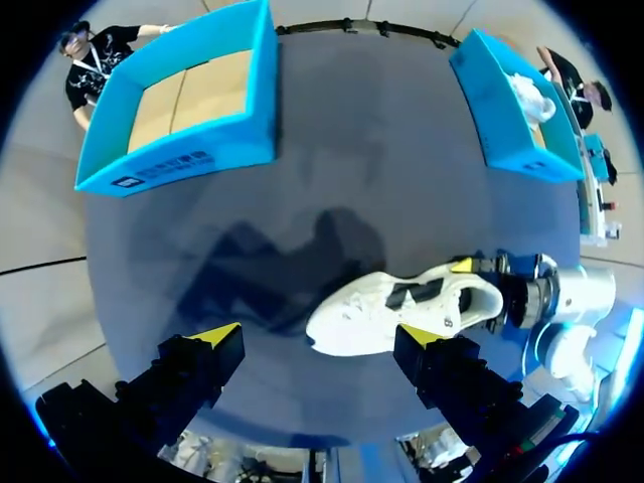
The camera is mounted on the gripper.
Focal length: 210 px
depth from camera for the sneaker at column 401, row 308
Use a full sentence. In camera coordinates, the sneaker at column 401, row 308 has a depth of 0.250 meters.
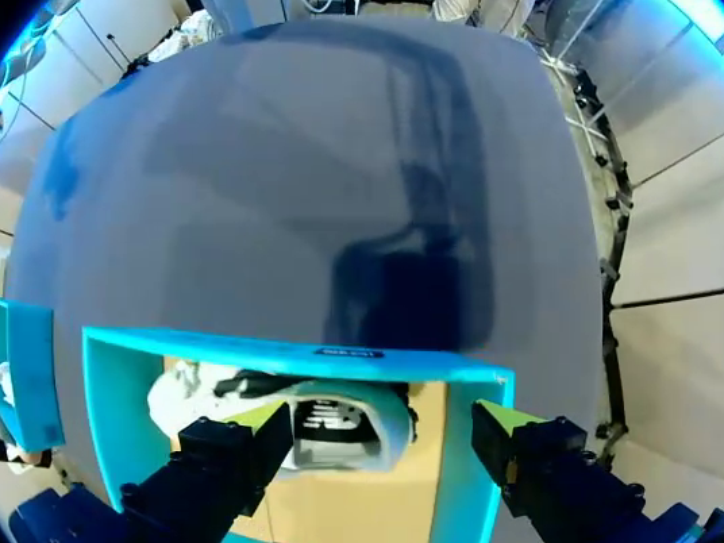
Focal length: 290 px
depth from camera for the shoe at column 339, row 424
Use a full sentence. In camera coordinates, the shoe at column 339, row 424 has a depth of 0.239 meters.
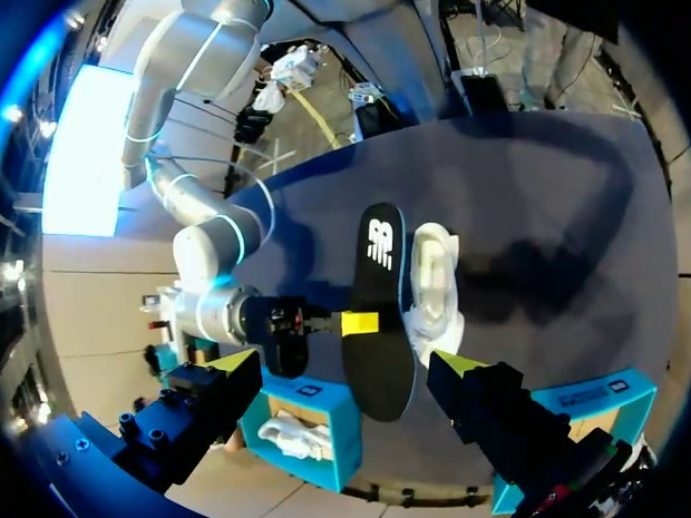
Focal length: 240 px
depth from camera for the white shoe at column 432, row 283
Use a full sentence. In camera coordinates, the white shoe at column 432, row 283 has a depth of 0.398 meters.
